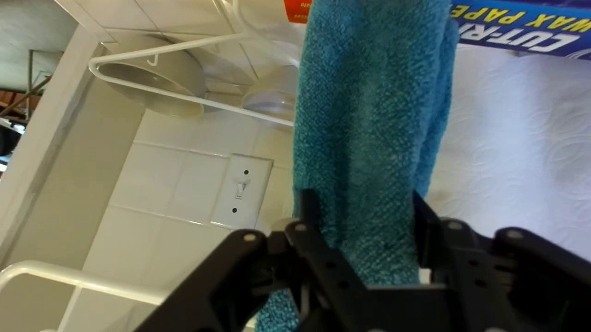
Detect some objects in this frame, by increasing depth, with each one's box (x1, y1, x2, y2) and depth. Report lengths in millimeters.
- blue wax paper box: [450, 0, 591, 60], 232 mm
- white paper towel roll: [427, 47, 591, 260], 315 mm
- white light switch: [211, 154, 273, 228], 501 mm

